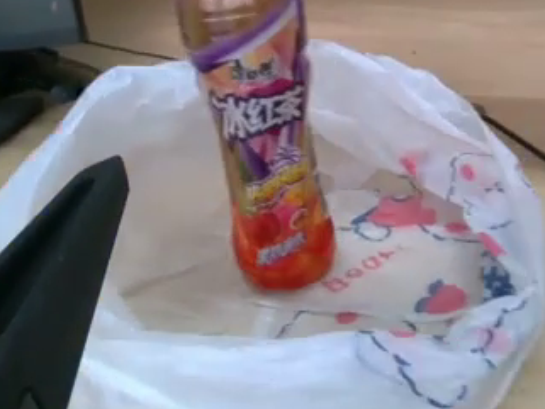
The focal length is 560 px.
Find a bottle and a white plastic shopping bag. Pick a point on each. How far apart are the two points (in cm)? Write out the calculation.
Bottle: at (241, 2), depth ≈ 25.6 cm
White plastic shopping bag: at (343, 375), depth ≈ 24.8 cm
Difference across the image ≈ 17.7 cm
Depth difference = 25.6 - 24.8 = 0.8 cm
Total distance = √(difference across the image² + depth difference²) = √(17.7² + 0.8²) = 17.7 cm
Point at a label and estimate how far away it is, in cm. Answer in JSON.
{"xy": [252, 67], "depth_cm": 26.6}
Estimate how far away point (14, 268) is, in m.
0.09
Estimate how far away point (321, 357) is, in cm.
25.3
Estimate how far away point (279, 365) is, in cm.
25.1
